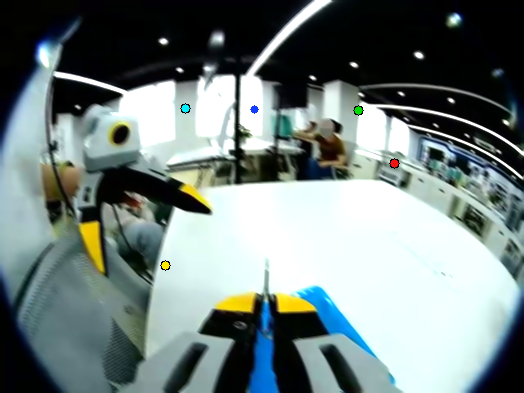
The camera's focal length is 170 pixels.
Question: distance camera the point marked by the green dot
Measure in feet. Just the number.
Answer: 10

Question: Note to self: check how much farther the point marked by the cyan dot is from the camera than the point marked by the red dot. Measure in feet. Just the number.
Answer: 4

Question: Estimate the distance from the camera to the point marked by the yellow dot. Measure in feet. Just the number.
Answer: 1

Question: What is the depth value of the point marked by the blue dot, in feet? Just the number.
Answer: 13

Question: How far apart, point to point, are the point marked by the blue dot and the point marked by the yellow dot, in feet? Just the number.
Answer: 15

